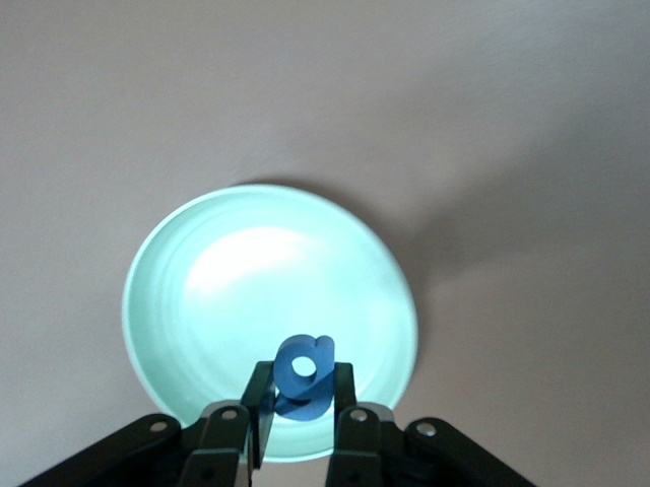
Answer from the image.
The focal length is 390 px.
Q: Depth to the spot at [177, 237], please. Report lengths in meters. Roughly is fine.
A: The camera is 0.27 meters from the spot at [177, 237].
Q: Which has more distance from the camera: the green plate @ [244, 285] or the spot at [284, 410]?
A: The green plate @ [244, 285] is the more distant one.
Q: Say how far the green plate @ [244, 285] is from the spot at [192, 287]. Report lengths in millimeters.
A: My estimate is 39 millimeters.
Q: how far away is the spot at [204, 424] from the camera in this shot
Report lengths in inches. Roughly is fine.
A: Around 5 inches.
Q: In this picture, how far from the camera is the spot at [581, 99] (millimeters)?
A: Around 233 millimeters.
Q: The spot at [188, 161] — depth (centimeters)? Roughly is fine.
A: It's roughly 27 centimeters from the lens.
